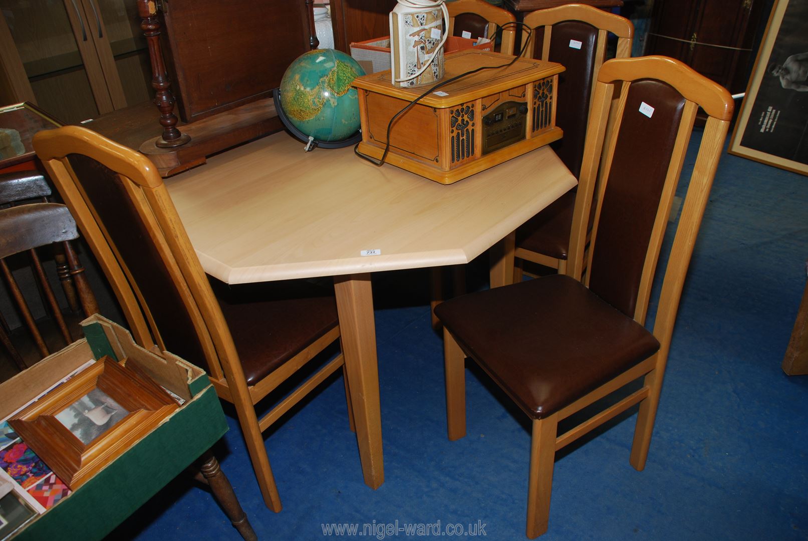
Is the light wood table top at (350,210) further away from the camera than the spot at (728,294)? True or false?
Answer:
False.
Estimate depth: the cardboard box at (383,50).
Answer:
2.25 m.
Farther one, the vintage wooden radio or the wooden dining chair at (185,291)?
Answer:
The vintage wooden radio.
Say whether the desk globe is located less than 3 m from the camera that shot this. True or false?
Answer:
True.
